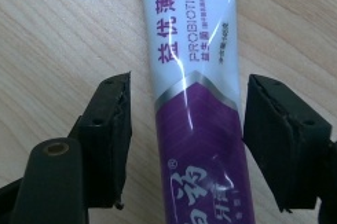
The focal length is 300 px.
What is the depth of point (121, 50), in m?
0.13
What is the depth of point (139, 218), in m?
0.12
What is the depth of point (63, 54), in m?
0.13
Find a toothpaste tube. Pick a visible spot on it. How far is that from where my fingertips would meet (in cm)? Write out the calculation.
Where the fingertips would meet: at (186, 95), depth ≈ 11.2 cm
Toothpaste tube: at (191, 99), depth ≈ 9.6 cm
Ahead = object depth − fingertip depth = 9.6 − 11.2 = -1.6 cm
Right of the fingertips ≈ 0.0 cm
Down from the fingertips ≈ 0.0 cm
Total distance = √(ahead² + right² + down²) = √((-1.6)² + 0.0² + 0.0²) = 1.6 cm
